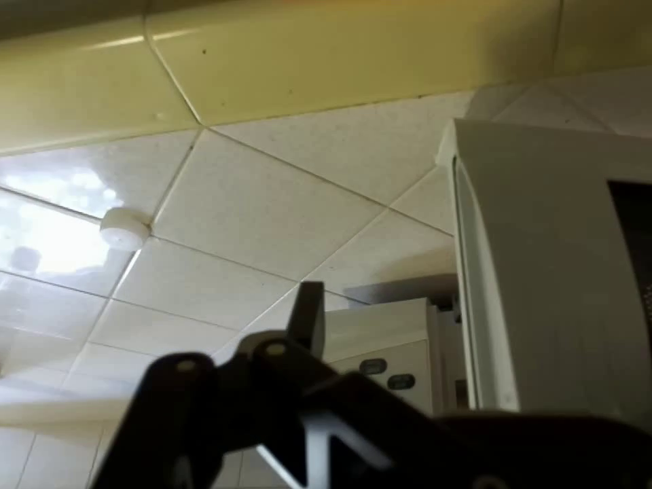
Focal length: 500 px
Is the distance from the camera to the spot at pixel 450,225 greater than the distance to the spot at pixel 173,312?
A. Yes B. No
B.
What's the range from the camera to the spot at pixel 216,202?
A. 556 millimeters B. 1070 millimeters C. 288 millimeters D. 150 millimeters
C.
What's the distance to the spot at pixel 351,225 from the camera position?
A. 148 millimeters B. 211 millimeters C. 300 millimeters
C.
